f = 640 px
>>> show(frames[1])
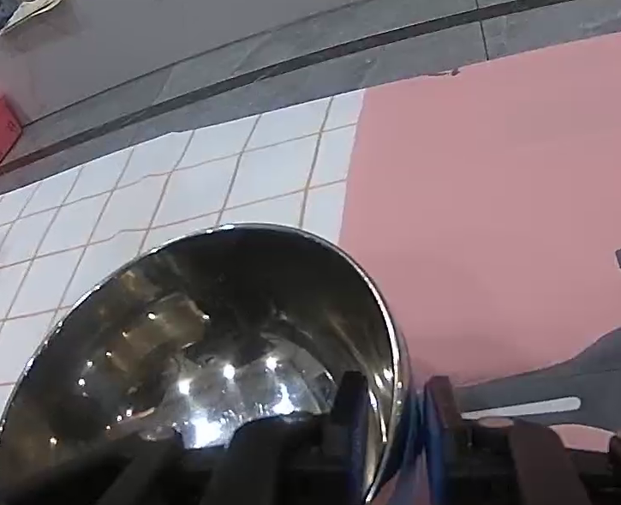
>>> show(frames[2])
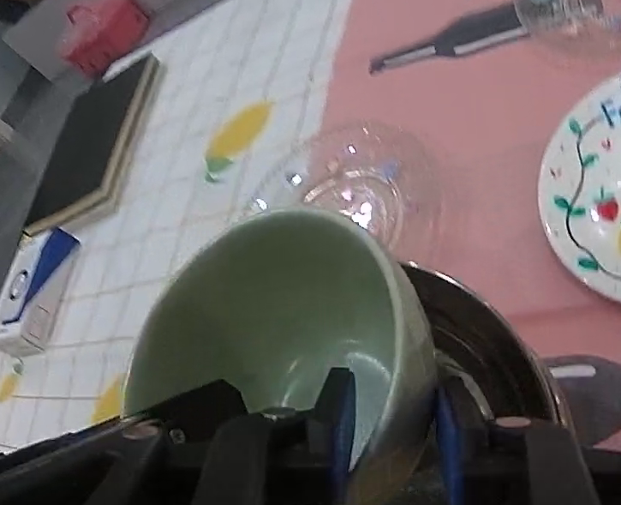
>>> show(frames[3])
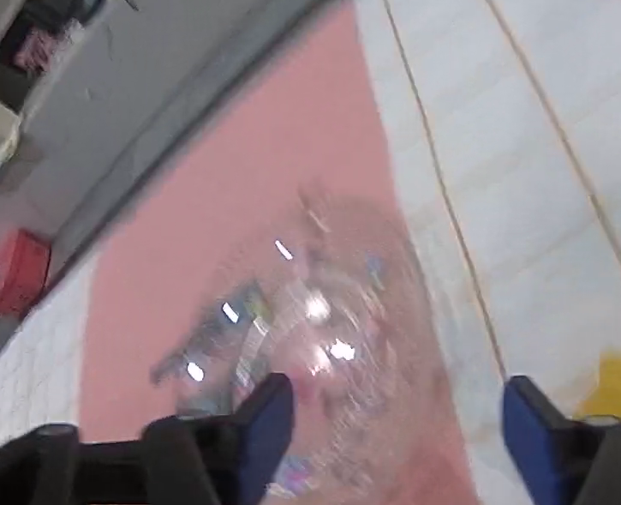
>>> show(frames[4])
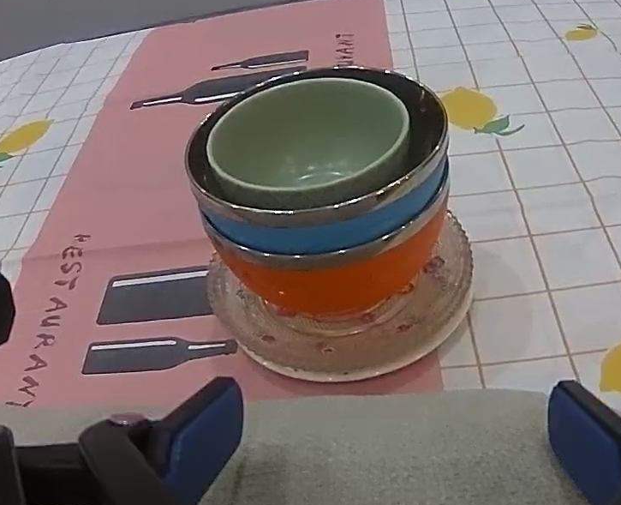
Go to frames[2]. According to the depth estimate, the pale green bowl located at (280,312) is 18.4 centimetres from the camera.
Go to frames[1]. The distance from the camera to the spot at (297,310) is 17.6 centimetres.
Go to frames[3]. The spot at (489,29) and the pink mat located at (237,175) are 16.6 centimetres apart.
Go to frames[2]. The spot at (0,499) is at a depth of 7.1 centimetres.
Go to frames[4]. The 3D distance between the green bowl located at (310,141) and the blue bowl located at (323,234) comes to 5.5 centimetres.
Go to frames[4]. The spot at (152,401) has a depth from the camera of 34.1 centimetres.
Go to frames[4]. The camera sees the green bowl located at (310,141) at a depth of 30.0 centimetres.
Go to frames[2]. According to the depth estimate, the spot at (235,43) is 61.4 centimetres from the camera.
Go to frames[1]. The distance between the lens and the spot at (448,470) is 9.0 centimetres.
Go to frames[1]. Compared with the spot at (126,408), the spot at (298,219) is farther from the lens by 11.9 centimetres.
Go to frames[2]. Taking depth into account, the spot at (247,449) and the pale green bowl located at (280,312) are 9.7 centimetres apart.
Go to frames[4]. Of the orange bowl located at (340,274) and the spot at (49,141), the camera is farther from the spot at (49,141).
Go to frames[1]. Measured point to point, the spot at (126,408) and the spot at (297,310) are 5.9 centimetres apart.
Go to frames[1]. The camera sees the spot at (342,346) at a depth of 16.9 centimetres.
